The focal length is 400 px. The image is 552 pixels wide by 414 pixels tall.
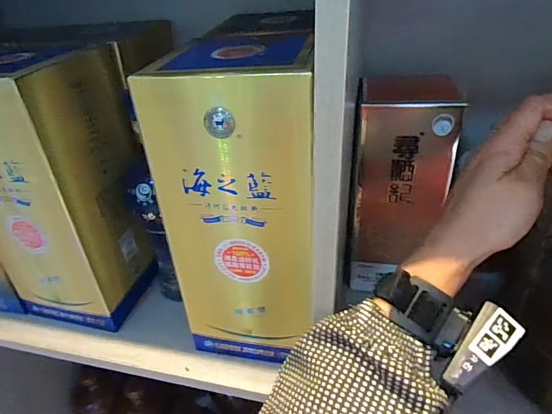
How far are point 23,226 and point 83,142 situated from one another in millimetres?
111

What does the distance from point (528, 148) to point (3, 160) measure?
1.399 feet

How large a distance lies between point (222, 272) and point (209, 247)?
1.13 inches

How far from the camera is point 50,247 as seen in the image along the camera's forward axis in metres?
0.420

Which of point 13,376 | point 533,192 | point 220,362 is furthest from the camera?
point 13,376

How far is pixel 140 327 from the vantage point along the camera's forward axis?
508mm

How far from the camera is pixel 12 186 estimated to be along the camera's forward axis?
1.210 feet

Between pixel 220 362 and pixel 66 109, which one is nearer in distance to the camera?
pixel 66 109

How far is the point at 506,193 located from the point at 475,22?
275 millimetres

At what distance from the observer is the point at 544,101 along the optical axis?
0.291 metres

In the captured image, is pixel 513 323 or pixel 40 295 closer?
pixel 513 323

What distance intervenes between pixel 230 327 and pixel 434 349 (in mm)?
195

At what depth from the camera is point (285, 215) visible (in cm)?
32.1

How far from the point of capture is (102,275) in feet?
1.435

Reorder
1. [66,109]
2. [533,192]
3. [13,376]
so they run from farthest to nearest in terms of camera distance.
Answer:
[13,376] > [66,109] > [533,192]

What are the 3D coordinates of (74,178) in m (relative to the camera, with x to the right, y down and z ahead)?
(-0.196, -0.027, 0.376)

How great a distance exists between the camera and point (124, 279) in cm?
47.3

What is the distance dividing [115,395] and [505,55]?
32.08 inches

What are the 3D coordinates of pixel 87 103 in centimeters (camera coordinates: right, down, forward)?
(-18.9, -10.2, 38.6)

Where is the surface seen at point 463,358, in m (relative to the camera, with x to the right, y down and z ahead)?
(0.127, 0.103, 0.289)

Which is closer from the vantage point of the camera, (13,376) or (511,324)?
(511,324)

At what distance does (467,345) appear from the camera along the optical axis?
0.959 ft

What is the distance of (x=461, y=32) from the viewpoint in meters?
0.466
